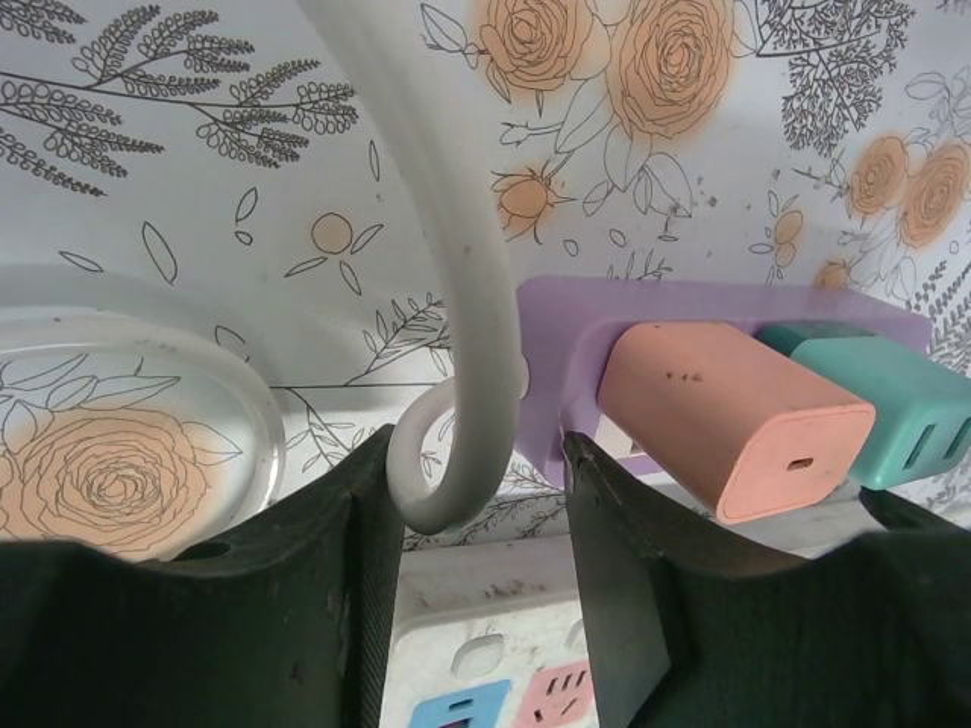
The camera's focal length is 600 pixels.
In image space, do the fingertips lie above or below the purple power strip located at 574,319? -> The fingertips appear below the purple power strip located at 574,319 in the photo.
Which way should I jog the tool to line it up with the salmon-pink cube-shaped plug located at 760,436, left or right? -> My answer: right.
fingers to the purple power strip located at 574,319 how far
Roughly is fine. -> Something like 0.04 m.
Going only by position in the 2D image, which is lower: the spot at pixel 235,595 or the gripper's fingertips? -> In the 2D image, the spot at pixel 235,595 appears lower than the gripper's fingertips.
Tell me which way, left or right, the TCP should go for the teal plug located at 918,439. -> Right, that's it.
